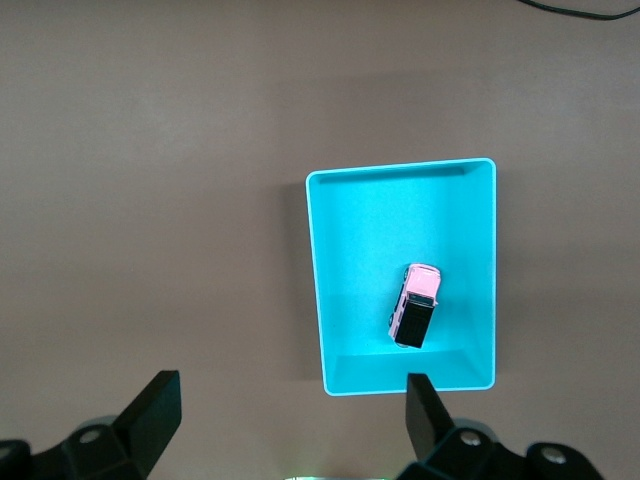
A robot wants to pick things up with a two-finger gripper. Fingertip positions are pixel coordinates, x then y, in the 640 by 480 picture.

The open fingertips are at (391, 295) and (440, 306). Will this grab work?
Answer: Yes

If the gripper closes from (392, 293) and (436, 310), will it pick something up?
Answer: Yes

